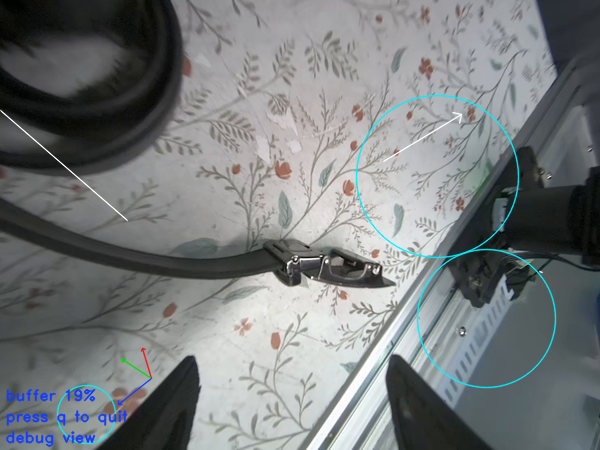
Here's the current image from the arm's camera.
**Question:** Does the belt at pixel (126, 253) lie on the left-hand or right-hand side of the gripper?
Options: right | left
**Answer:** left

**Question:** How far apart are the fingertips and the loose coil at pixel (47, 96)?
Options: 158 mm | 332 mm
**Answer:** 158 mm

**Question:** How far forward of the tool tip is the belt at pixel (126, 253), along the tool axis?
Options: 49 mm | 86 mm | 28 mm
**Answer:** 49 mm

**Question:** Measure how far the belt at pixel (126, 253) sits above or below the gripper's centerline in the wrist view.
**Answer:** up: 16 mm

